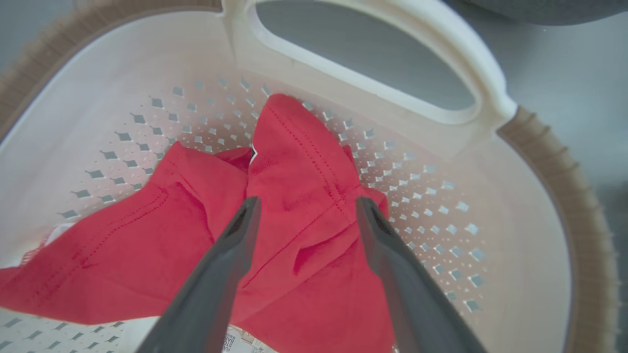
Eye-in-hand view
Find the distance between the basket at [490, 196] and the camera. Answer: About 0.105 m.
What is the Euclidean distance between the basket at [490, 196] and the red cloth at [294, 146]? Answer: About 0.094 m.
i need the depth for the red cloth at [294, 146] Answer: About 0.119 m.
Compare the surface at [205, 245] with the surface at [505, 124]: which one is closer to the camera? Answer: The surface at [505, 124].
